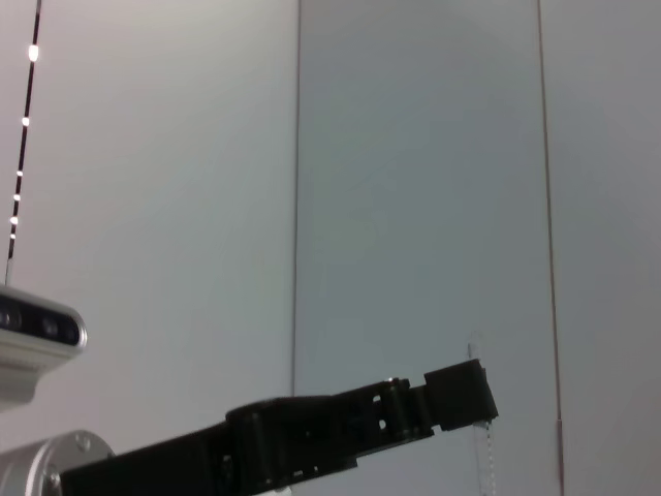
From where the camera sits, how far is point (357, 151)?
0.791 meters

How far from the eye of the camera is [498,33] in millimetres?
631

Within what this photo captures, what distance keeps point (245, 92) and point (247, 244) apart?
217 mm

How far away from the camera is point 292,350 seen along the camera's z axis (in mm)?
854

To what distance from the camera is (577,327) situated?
519 mm

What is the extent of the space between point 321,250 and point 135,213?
239 mm

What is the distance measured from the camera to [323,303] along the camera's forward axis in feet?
2.655

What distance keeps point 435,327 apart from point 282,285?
28.3cm

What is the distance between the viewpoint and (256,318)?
83.9 cm

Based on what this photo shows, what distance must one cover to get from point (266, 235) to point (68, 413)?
328mm

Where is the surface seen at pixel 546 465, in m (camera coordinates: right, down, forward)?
(0.174, 0.180, 0.525)

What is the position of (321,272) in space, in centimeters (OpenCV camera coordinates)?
(-2.0, 3.0, 82.3)

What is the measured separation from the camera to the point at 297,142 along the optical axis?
2.987 ft

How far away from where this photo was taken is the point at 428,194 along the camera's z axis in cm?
67.9

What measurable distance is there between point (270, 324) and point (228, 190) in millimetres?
191

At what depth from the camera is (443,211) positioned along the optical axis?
657mm

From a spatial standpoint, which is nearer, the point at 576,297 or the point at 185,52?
the point at 576,297

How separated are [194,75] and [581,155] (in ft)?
1.742

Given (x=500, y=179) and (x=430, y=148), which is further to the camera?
(x=430, y=148)

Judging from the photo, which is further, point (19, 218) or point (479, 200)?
point (19, 218)

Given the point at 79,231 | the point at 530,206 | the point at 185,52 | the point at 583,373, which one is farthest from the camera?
the point at 185,52

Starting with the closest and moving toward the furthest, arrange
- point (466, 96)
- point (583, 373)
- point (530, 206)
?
point (583, 373) → point (530, 206) → point (466, 96)

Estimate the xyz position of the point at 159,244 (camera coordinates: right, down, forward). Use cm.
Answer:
(-22.4, -0.7, 79.2)
